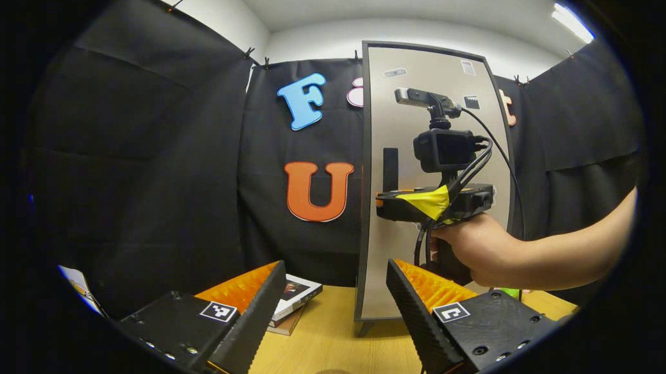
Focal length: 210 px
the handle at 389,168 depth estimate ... 38 centimetres
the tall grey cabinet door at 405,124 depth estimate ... 38 centimetres
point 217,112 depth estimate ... 72 centimetres
